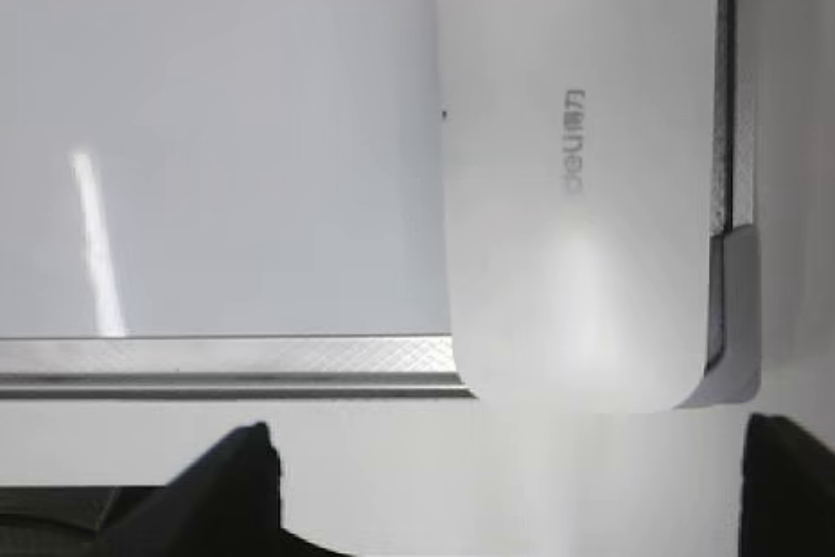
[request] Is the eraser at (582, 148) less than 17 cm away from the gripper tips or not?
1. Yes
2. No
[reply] 1
